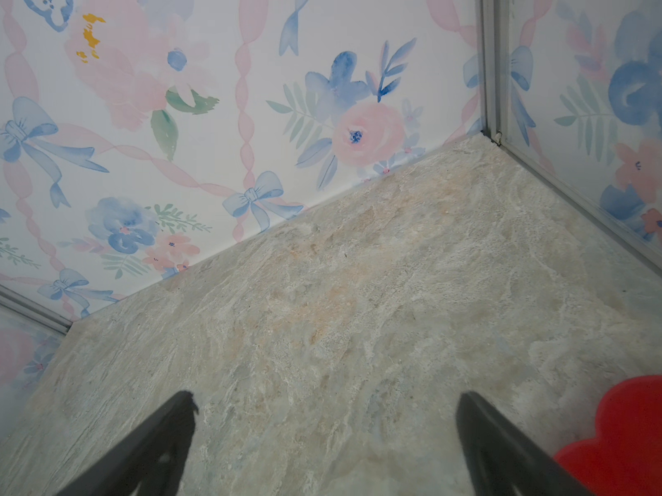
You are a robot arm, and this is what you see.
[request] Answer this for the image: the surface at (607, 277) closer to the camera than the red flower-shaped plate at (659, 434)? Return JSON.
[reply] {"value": false}
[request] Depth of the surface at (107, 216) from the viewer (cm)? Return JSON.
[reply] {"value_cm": 60.5}
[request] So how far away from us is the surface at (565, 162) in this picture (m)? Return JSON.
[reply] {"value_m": 0.424}
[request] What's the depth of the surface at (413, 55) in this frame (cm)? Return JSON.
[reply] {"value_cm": 47.5}
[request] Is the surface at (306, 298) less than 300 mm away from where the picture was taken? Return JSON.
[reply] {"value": false}
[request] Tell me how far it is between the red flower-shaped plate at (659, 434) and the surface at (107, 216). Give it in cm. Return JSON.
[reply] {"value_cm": 85.5}
